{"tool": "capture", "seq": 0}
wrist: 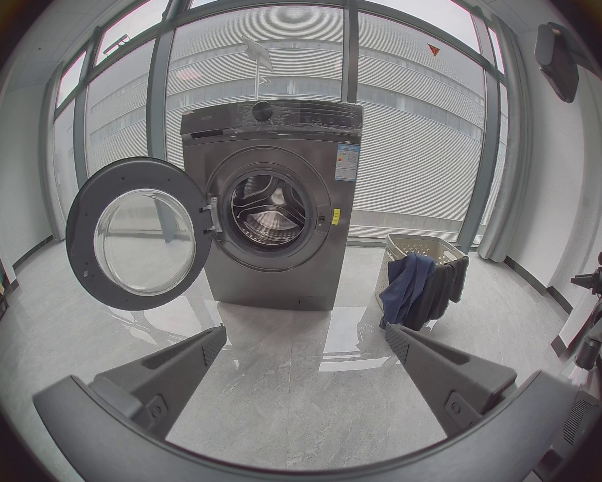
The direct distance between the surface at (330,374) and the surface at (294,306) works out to 13.3 inches.
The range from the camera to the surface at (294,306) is 30.2 inches.
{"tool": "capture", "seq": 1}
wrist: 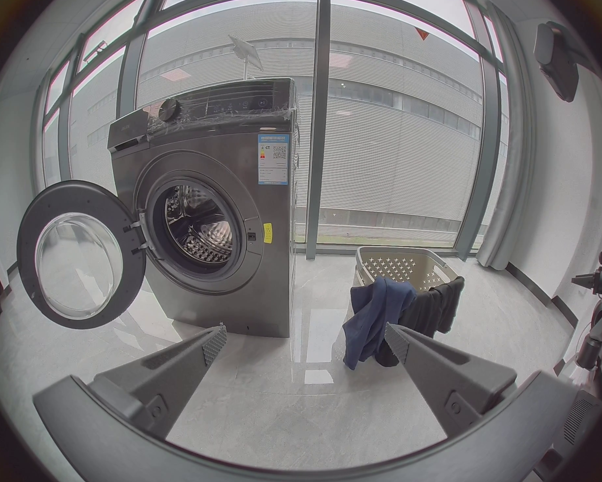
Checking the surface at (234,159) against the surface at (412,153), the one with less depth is the surface at (234,159).
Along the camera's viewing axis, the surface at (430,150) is 39.4 inches out.
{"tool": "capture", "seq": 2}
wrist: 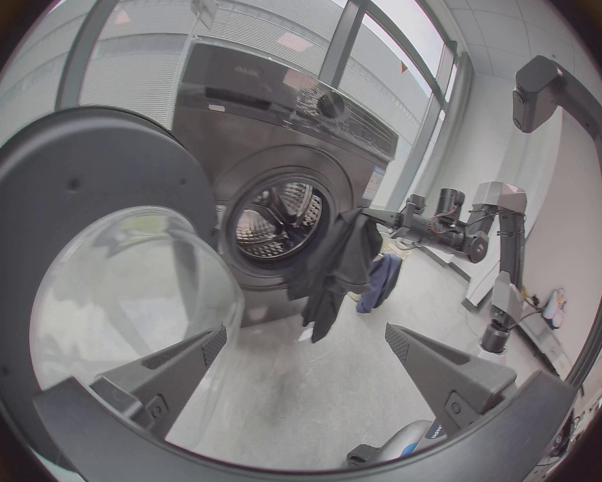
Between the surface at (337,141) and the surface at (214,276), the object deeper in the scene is the surface at (337,141).
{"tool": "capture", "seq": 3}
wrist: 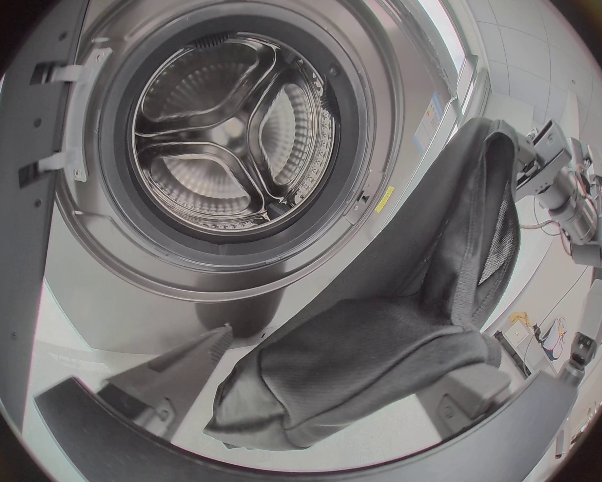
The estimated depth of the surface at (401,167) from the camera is 10.5 inches.
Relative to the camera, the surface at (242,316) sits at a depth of 12.3 inches.
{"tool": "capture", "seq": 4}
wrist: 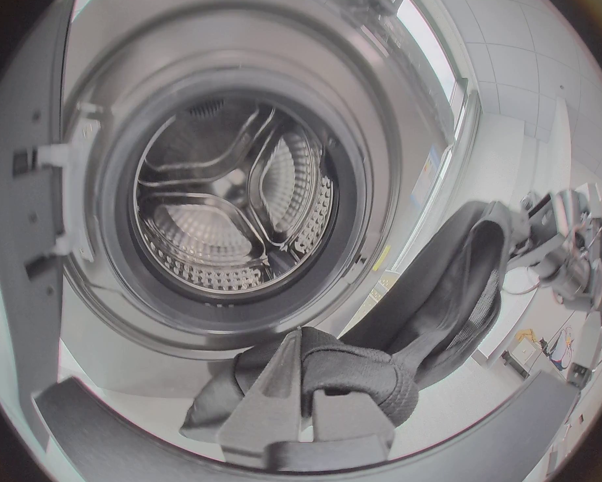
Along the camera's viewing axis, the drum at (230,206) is 16.7 inches out.
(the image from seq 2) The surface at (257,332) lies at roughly 25.7 inches from the camera.
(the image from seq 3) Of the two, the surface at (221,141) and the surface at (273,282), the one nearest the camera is the surface at (273,282).
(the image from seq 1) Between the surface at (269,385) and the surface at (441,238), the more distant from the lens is the surface at (441,238).
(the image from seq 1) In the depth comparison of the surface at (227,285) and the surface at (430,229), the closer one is the surface at (227,285).
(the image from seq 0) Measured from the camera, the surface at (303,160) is 19.2 inches away.
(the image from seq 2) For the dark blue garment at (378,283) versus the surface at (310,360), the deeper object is the dark blue garment at (378,283).
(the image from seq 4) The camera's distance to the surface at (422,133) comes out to 8.3 inches.
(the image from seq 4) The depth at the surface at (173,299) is 7.7 inches.
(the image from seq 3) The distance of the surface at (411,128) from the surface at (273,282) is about 14.2 inches.
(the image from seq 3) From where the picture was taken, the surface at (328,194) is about 10.7 inches away.
